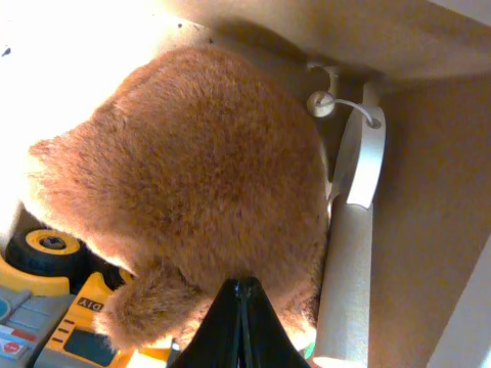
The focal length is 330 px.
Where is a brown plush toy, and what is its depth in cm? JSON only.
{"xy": [181, 180], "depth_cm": 8.4}
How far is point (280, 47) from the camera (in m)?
0.146
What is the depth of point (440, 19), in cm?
7.4
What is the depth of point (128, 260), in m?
0.086
